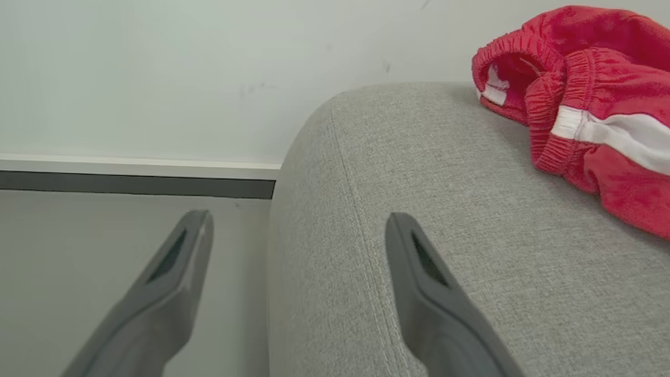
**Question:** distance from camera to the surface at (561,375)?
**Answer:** The surface at (561,375) has a depth from the camera of 181 mm.

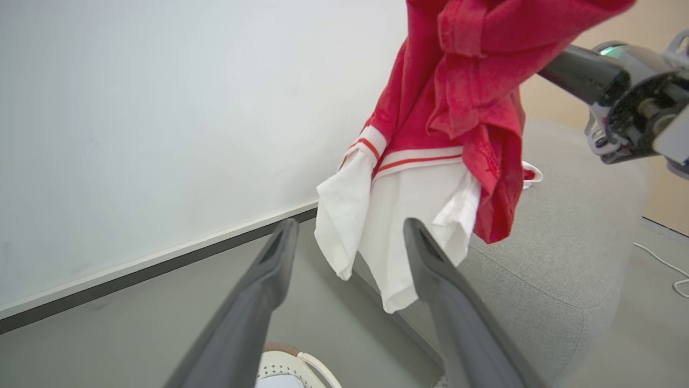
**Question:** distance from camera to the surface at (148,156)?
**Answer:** The surface at (148,156) has a depth from the camera of 540 mm.

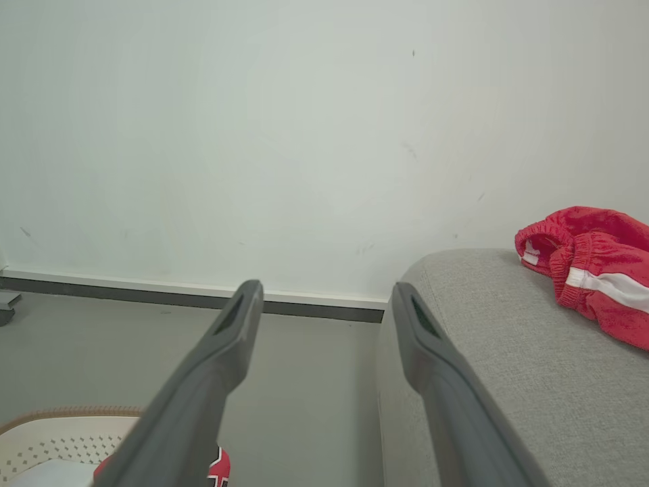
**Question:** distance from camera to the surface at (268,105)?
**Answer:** The surface at (268,105) has a depth from the camera of 635 mm.

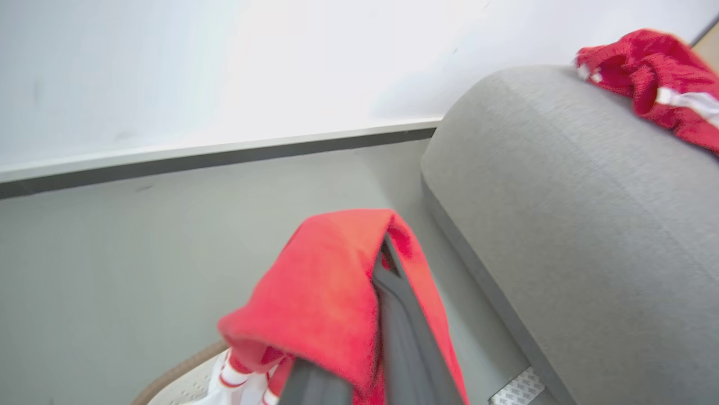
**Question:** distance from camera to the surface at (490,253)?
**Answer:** The surface at (490,253) has a depth from the camera of 447 mm.

